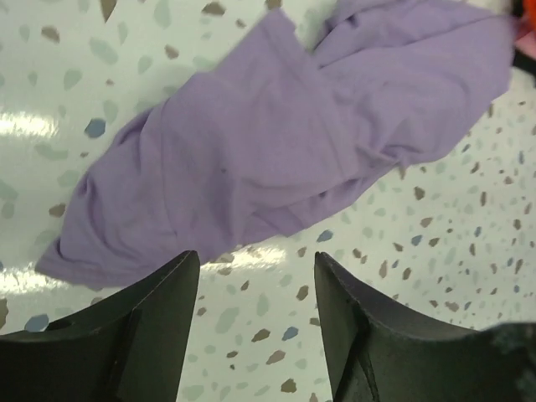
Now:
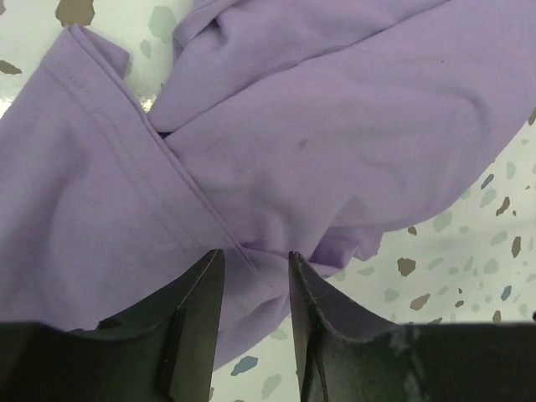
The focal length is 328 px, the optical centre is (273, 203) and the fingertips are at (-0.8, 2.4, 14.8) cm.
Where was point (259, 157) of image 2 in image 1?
[365, 86]
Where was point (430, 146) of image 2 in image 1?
[440, 106]
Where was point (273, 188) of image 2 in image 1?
[369, 104]
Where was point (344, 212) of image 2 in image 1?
[398, 131]
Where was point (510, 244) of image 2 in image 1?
[479, 196]
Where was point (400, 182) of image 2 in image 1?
[425, 123]
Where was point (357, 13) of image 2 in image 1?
[404, 29]
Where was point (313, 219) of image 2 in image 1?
[385, 127]
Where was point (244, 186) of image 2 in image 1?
[355, 101]
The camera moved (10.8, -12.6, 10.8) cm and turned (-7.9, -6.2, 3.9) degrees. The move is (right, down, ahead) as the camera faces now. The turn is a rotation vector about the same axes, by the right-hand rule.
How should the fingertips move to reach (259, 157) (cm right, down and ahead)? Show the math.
In image 1: (365, 86)
Lens distortion: small
Without the rotation = (365, 86) rotated by (7.9, 6.2, -3.9) degrees = (401, 18)
Shift in x = 401 - 259 = 142 px
Pixels from centre = 401 - 273 = 128 px
Depth = (focal length × move right - pixels from centre × move ahead) / shift = (328 × 10.8 - 128 × 10.8) / 142 = (3542.4 - 1382.4) / 142 = 2160 / 142 = 15.2 cm
Right of the camera = (x - centre x) × depth / focal length = (259 - 273) × 15.2 / 328 = -0.6 cm
Down from the camera = (y - centre y) × depth / focal length = (157 - 203) × 15.2 / 328 = -2.1 cm
From the fingertips = (right, down, depth) - fingertips = (-0.6, -2.1, 15.2) - (-0.8, 2.4, 14.8) = (0.2, -4.5, 0.4) cm
If I closed now, would that point be between the fingertips? no
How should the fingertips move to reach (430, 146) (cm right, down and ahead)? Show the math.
In image 1: (440, 106)
Lens distortion: small
Without the rotation = (440, 106) rotated by (7.9, 6.2, -3.9) degrees = (489, 32)
Shift in y = 32 - 146 = -114 px
Pixels from centre = 32 - 203 = -171 px
Depth = (focal length × move down - pixels from centre × move ahead) / shift = (328 × (-12.6) - (-171) × 10.8) / (-114) = (-4132.8 - (-1846.8)) / (-114) = -2286 / (-114) = 20.1 cm
Right of the camera = (x - centre x) × depth / focal length = (430 - 273) × 20.1 / 328 = 9.6 cm
Down from the camera = (y - centre y) × depth / focal length = (146 - 203) × 20.1 / 328 = -3.5 cm
From the fingertips = (right, down, depth) - fingertips = (9.6, -3.5, 20.1) - (-0.8, 2.4, 14.8) = (10.4, -5.9, 5.3) cm
If I closed now, would that point be between the fingertips? no
